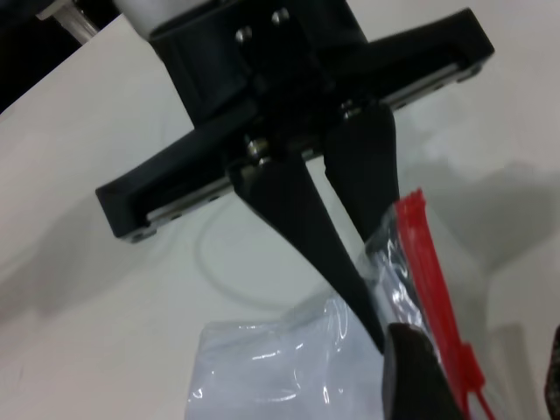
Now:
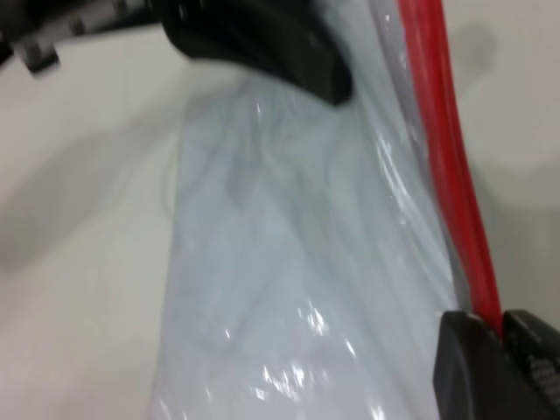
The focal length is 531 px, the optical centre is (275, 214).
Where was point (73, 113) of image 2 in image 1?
[132, 152]
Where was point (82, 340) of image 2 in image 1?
[135, 395]
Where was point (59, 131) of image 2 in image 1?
[117, 169]
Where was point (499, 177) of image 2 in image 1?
out of view
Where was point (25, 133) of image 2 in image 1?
[81, 167]
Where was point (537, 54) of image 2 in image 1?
out of view
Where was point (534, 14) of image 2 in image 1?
out of view
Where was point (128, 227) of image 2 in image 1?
[187, 278]
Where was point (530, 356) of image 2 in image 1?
on the gripper
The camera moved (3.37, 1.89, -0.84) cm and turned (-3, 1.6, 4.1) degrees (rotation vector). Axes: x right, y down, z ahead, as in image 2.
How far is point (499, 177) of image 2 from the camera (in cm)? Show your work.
Match in image 1: out of view, so can't triangulate
Depth ≈ 23.0 cm
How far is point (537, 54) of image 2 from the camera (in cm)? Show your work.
Match in image 1: out of view, so can't triangulate
Depth ≈ 24.6 cm
